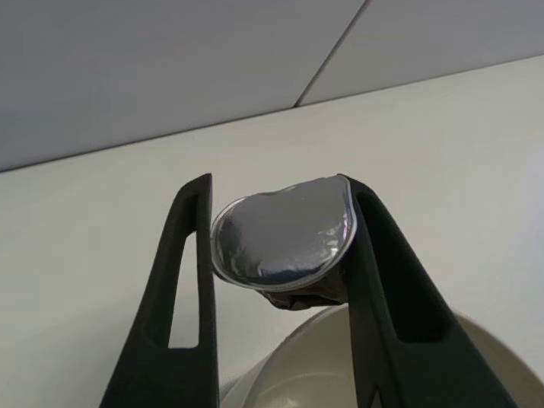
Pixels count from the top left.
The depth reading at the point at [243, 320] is 19cm.
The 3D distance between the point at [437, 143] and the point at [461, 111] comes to 5cm.
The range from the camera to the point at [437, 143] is 30cm.
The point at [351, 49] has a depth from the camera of 24cm.
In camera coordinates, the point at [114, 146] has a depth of 21cm.
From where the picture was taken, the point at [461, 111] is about 33cm away.
